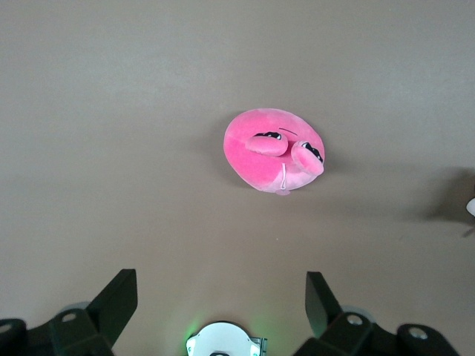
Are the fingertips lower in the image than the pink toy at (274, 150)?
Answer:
yes
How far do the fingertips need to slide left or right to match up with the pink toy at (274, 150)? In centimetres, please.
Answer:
6.0 centimetres to the right
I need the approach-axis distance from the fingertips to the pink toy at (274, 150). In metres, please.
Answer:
0.255 metres
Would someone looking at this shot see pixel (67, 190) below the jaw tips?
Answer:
no
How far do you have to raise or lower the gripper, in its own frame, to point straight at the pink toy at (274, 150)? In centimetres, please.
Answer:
8.4 centimetres up
